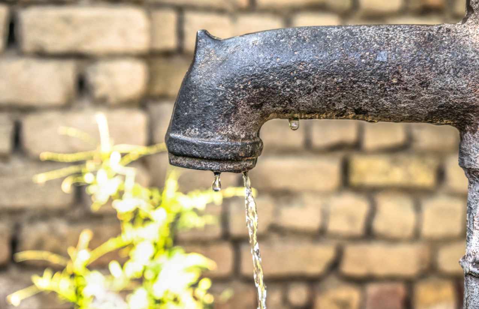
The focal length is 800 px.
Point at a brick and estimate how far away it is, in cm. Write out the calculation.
Position in the image: (83, 29)
Opposite edges: (19, 27), (149, 30)
Apparent size = sqrt((149 - 19)**2 + (30 - 27)**2) = 130 px
Real size ~ 21.5 cm
Distance = focal length * real size / apparent size = 800 * 21.5 / 130 = 132.3 cm
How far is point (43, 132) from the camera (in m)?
1.335
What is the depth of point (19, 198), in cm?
134.3
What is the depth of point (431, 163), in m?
1.590
